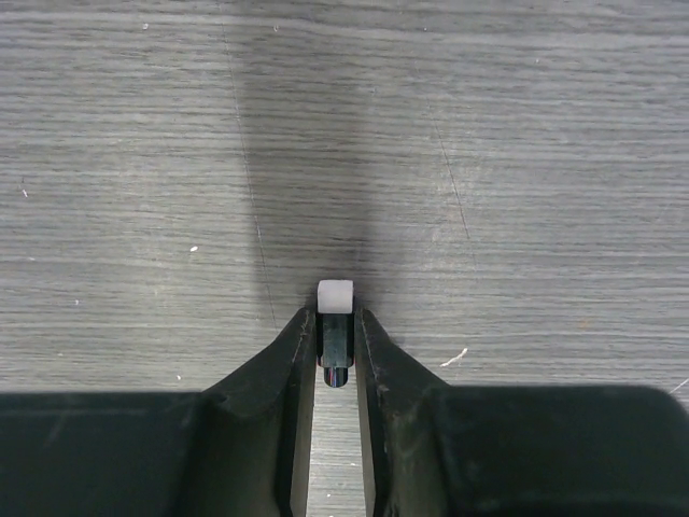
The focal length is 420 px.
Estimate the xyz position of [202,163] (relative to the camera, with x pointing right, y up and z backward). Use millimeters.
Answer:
(-40, 30, -125)

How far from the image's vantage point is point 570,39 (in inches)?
4.31

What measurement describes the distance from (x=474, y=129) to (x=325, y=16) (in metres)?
0.051

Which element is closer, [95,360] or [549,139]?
[549,139]

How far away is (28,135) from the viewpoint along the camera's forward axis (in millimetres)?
122

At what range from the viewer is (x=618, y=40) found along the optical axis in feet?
0.359

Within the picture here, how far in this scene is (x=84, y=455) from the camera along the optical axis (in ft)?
0.103

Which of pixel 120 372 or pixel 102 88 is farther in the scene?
pixel 120 372

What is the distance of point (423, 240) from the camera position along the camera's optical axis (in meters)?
0.137

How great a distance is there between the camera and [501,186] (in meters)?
0.128

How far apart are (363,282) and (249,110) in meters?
0.065

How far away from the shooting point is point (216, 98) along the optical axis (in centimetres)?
11.7

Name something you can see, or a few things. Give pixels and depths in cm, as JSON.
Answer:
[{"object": "short black pen cap", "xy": [336, 347], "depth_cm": 14.6}]

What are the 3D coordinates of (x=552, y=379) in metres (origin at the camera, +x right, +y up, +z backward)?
(0.084, -0.045, -0.164)

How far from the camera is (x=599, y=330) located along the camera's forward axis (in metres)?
0.153

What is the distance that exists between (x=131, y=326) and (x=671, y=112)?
0.185m

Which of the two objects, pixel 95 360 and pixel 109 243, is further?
pixel 95 360
